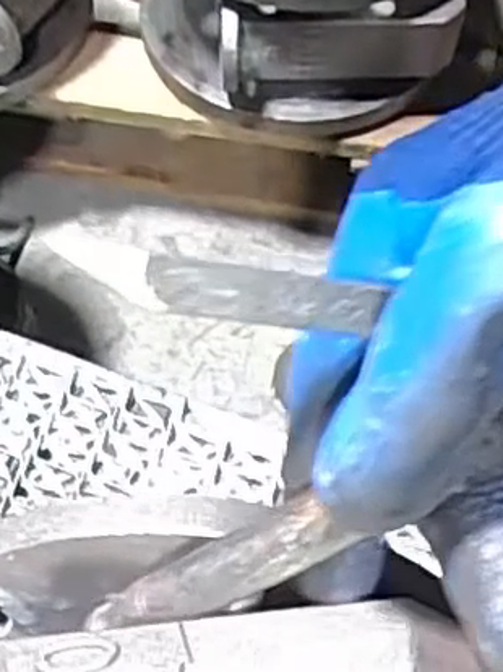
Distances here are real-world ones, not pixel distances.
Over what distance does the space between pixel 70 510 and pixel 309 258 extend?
39.7cm

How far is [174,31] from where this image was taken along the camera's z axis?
2.418 feet

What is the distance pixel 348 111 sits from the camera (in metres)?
0.709

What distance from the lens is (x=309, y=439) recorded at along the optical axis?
23.3 centimetres

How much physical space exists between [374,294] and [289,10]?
465 millimetres

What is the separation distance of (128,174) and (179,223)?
55mm

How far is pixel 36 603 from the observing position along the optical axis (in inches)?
10.92

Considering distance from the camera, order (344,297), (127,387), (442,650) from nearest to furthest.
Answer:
1. (344,297)
2. (442,650)
3. (127,387)

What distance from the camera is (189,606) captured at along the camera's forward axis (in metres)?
0.247

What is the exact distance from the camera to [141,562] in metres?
0.267

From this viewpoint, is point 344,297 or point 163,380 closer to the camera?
point 344,297

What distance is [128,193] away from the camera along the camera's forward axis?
0.848 m

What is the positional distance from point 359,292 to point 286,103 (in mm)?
516

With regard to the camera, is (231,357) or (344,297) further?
(231,357)

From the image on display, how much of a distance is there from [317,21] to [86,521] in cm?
34.6

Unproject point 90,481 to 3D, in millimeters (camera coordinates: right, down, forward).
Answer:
(-77, 69, 493)

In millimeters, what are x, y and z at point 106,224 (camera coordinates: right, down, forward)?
(-116, -88, 844)

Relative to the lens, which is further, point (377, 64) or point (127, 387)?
point (377, 64)

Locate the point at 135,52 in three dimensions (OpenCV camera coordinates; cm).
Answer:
(-8.2, -19.7, 75.4)

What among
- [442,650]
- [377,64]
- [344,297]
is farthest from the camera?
[377,64]

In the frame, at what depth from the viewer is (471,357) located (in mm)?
179

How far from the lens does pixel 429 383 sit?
0.183 metres

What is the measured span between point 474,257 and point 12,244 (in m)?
0.673
